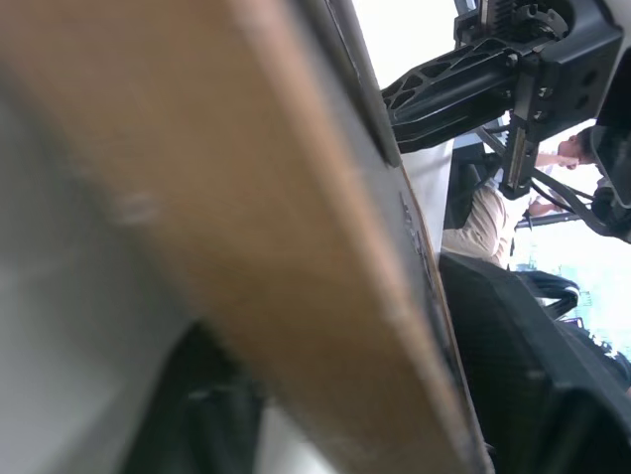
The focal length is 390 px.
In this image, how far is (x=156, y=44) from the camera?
2.17 inches

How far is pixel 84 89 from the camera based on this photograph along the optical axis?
0.061 metres

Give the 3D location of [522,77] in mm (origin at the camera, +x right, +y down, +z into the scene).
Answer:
(73, -57, 138)

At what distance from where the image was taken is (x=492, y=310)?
0.223 ft

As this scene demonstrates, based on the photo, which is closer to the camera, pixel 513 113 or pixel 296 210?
pixel 296 210

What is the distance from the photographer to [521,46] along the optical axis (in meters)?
0.138

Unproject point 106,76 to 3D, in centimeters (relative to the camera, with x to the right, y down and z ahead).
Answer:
(-3.2, -2.5, 5.9)

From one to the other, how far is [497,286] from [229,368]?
0.163 feet

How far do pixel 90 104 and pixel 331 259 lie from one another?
0.046m

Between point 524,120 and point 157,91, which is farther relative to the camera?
point 524,120

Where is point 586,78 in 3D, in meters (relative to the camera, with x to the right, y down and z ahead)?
(0.094, -0.055, 0.134)

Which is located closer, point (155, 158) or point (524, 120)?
point (155, 158)

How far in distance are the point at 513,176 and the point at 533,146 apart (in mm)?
16

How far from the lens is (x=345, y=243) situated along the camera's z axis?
62 mm

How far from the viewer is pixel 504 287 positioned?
71mm

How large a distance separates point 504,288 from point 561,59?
10.1 centimetres

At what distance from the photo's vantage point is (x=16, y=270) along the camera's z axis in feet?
0.217

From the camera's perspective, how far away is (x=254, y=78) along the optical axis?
5.4 centimetres

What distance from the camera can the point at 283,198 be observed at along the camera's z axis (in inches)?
2.41

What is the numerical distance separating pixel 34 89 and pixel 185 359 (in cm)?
5.0
